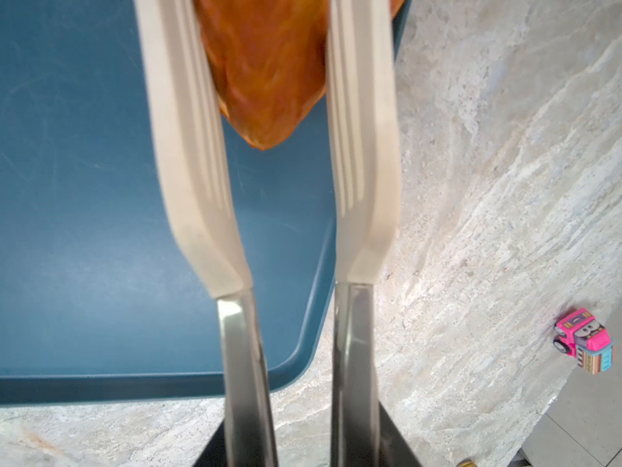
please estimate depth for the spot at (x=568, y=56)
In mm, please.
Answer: 172 mm.
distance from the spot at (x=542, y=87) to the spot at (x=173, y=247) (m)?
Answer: 0.238 m.
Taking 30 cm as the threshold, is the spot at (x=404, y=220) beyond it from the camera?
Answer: No.
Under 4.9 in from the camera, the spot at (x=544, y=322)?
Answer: No.
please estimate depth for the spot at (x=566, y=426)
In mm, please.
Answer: 352 mm.
